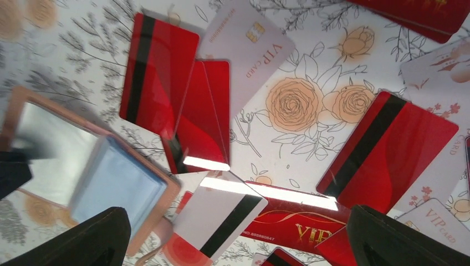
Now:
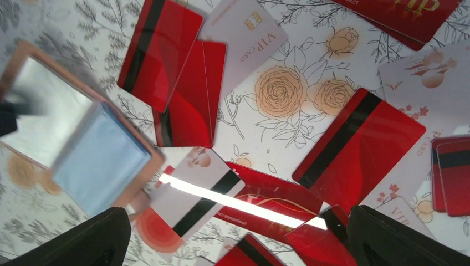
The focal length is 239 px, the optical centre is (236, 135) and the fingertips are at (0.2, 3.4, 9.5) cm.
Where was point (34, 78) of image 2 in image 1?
[35, 121]
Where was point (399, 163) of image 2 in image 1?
[430, 164]
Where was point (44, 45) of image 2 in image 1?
[36, 84]
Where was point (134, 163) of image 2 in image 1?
[151, 193]
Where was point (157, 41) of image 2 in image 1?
[153, 66]
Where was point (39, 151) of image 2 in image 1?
[54, 192]
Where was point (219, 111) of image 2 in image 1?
[231, 132]
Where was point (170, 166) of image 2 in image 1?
[188, 191]
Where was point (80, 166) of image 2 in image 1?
[97, 202]
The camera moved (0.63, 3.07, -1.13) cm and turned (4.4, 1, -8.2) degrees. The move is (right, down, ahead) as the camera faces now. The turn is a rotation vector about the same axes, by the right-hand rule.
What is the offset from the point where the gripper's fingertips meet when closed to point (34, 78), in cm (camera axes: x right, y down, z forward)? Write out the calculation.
Match in image 1: (35, 121)
Lens distortion: small
Without the rotation = (35, 121) rotated by (-4.4, -1, 8.2) degrees = (32, 110)
Disparity in y = 110 - 78 = 32 px
Pixels from centre = 110 - 135 = -25 px
Depth = (focal length * move down - pixels from centre * move ahead) / disparity = (239 * 3.07 - (-25) * (-1.13)) / 32 = (733.73 - 28.25) / 32 = 705.48 / 32 = 22.0 cm
Right of the camera: about -18.9 cm
Down from the camera: about -5.3 cm
Offset = (right, down, depth) - fingertips = (-18.9, -5.3, 22.0) - (0.2, 3.4, 9.5) = (-19.1, -8.7, 12.5) cm
Is that point where the fingertips would close? no
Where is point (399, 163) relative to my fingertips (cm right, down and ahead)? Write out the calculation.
Match in image 1: (430, 164)
Lens distortion: small
Without the rotation = (430, 164) rotated by (-4.4, -1, 8.2) degrees = (419, 210)
Disparity in y = 210 - 163 = 47 px
Pixels from centre = 210 - 135 = 75 px
Depth = (focal length * move down - pixels from centre * move ahead) / disparity = (239 * 3.07 - 75 * (-1.13)) / 47 = (733.73 - (-84.75)) / 47 = 818.48 / 47 = 17.4 cm
Right of the camera: about 12.1 cm
Down from the camera: about 2.1 cm
Offset = (right, down, depth) - fingertips = (12.1, 2.1, 17.4) - (0.2, 3.4, 9.5) = (11.9, -1.3, 7.9) cm
Is that point where the fingertips would close? no
